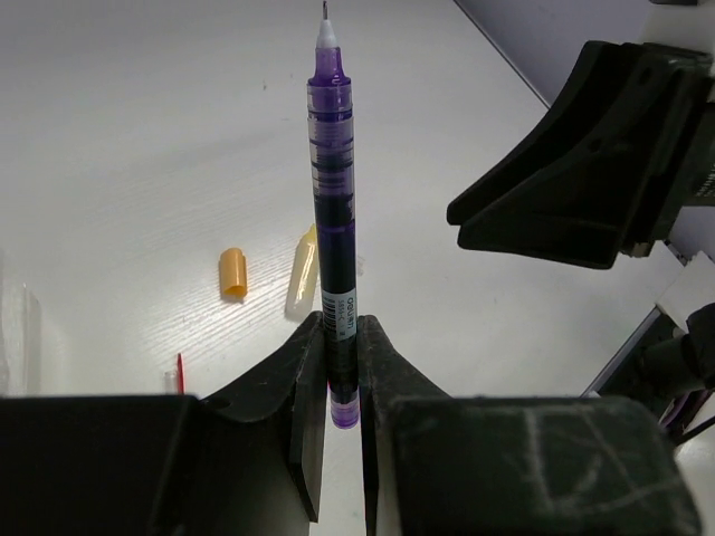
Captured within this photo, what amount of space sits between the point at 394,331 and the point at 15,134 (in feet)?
1.282

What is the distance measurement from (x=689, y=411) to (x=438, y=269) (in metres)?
0.380

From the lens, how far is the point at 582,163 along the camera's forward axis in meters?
0.209

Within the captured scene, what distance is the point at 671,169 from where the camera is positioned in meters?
0.205

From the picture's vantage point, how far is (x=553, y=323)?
523 mm

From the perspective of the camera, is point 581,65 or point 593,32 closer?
point 581,65

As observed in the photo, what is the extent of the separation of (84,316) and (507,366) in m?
0.404

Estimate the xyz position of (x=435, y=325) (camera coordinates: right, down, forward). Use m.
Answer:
(0.078, 0.054, 0.460)

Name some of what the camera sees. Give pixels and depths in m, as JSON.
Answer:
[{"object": "purple pen", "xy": [333, 190], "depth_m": 0.100}]

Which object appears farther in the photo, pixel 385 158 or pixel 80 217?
pixel 385 158

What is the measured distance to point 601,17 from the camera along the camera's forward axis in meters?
0.672

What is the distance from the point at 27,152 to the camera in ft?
1.253

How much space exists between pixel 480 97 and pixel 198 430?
0.721 meters

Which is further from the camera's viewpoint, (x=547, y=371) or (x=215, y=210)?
(x=547, y=371)

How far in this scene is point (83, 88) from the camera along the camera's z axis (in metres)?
0.429

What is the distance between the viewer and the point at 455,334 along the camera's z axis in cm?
46.4

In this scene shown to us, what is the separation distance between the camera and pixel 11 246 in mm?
345

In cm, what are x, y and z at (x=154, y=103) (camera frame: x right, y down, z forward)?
(-21.5, -17.9, 45.2)
